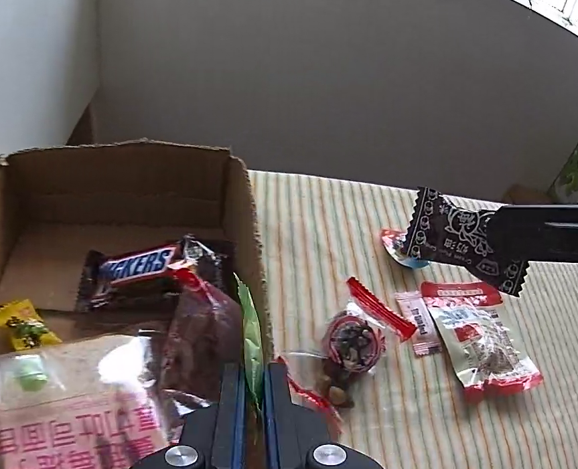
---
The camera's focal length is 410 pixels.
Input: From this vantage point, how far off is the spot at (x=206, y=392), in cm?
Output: Approx. 16.3 cm
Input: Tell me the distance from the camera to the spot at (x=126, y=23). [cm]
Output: Approx. 59.7 cm
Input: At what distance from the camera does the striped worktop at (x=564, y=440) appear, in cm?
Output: Approx. 22.2 cm
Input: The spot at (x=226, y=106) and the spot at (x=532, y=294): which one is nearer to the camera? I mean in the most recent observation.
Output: The spot at (x=532, y=294)
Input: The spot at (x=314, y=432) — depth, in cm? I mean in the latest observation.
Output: Approx. 8.7 cm
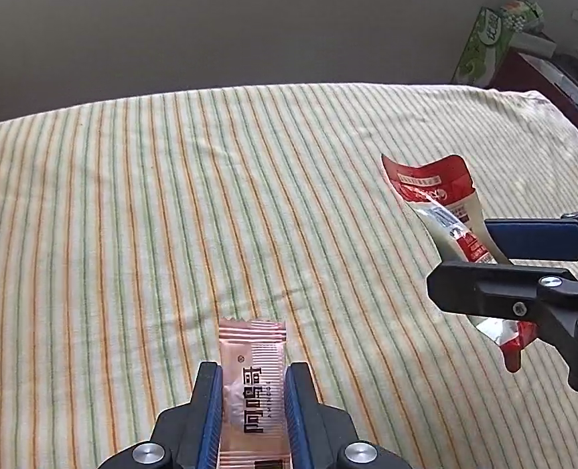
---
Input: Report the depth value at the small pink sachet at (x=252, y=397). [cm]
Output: Approx. 11.3 cm
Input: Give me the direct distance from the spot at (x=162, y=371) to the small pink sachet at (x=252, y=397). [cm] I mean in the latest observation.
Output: Approx. 7.5 cm
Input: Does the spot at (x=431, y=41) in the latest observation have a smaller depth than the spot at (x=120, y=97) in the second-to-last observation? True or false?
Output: False
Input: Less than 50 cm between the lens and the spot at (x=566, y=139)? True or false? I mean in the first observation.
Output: False
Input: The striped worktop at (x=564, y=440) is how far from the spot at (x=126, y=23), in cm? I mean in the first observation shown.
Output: Approx. 78.7 cm
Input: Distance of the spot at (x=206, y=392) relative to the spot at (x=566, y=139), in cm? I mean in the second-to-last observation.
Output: Approx. 104.4 cm
